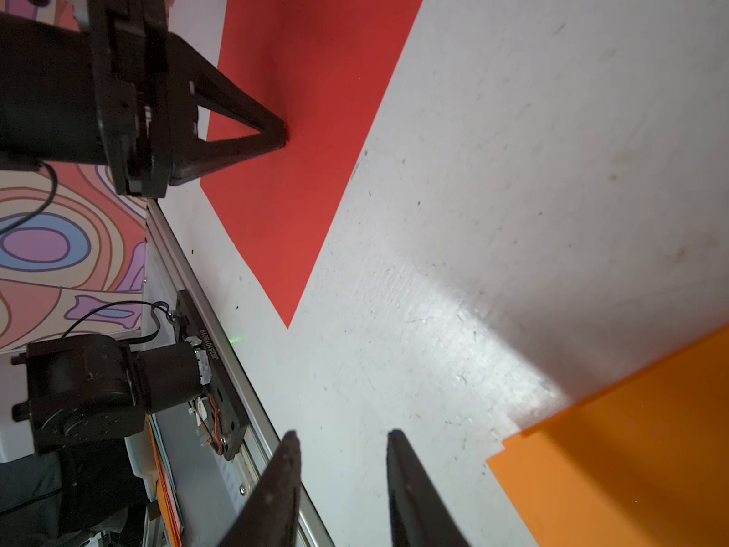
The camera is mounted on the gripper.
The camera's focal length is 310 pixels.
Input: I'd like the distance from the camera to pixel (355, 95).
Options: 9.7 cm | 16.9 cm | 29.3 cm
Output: 16.9 cm
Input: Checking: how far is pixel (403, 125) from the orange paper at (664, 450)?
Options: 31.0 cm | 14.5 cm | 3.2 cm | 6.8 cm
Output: 14.5 cm
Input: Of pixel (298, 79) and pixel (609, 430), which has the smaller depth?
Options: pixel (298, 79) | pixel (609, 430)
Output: pixel (609, 430)
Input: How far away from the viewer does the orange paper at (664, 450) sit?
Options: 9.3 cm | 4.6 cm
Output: 9.3 cm
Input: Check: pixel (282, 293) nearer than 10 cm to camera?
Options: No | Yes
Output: No
